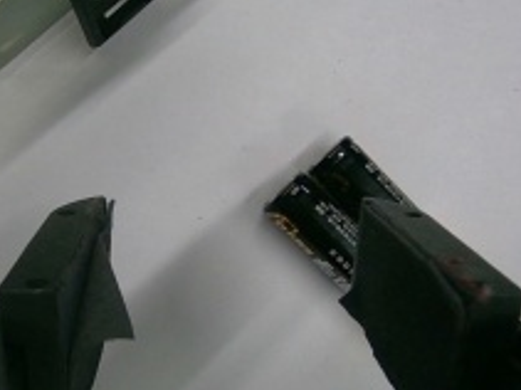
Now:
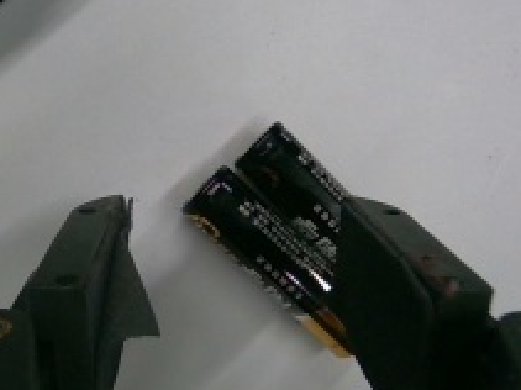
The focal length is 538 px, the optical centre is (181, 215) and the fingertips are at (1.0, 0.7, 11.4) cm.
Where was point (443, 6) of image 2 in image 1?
[488, 40]
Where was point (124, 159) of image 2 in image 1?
[213, 165]
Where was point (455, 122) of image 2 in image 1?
[501, 141]
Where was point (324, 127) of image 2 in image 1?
[384, 142]
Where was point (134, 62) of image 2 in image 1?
[222, 84]
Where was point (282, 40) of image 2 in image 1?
[348, 67]
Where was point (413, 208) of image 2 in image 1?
[455, 215]
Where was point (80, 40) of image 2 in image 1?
[176, 65]
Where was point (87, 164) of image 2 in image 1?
[180, 169]
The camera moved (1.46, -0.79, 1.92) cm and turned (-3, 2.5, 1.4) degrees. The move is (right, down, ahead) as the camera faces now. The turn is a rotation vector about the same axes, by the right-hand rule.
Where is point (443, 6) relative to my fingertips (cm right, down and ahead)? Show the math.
Same point in image 1: (488, 40)
Lens distortion: small, but the shift is too small to rely on once the turn is undone
Depth ≈ 14.0 cm
Right of the camera = (x - centre x) × depth / focal length = (443 - 181) × 14.0 / 538 = 6.8 cm
Down from the camera = (y - centre y) × depth / focal length = (6 - 215) × 14.0 / 538 = -5.4 cm
From the fingertips = (right, down, depth) - fingertips = (6.8, -5.4, 14.0) - (1.0, 0.7, 11.4) = (5.8, -6.1, 2.6) cm
Between the fingers? no
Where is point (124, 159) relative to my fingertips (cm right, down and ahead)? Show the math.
Same point in image 1: (213, 165)
Lens distortion: small
With the camera's turn undone = (213, 165) rotated by (3, -2.5, -1.4) degrees = (188, 136)
Disparity in x = 188 - 124 = 64 px
Pixels from centre = 188 - 181 = 7 px
Depth = (focal length × move right - pixels from centre × move ahead) / disparity = (538 × 1.46 - 7 × 1.92) / 64 = (785.48 - 13.44) / 64 = 772.04 / 64 = 12.1 cm
Right of the camera = (x - centre x) × depth / focal length = (124 - 181) × 12.1 / 538 = -1.3 cm
Down from the camera = (y - centre y) × depth / focal length = (159 - 215) × 12.1 / 538 = -1.3 cm
From the fingertips = (right, down, depth) - fingertips = (-1.3, -1.3, 12.1) - (1.0, 0.7, 11.4) = (-2.3, -2.0, 0.7) cm
Between the fingers? maybe
